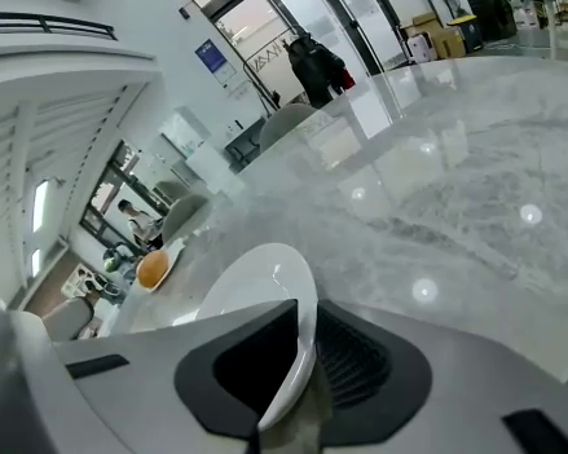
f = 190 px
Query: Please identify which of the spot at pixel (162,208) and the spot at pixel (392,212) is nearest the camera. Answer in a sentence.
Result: The closer one is the spot at pixel (392,212).
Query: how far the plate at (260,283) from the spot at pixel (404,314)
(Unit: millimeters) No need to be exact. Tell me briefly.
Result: Estimated: 109 mm.
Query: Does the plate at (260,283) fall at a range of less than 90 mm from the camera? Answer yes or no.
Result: no
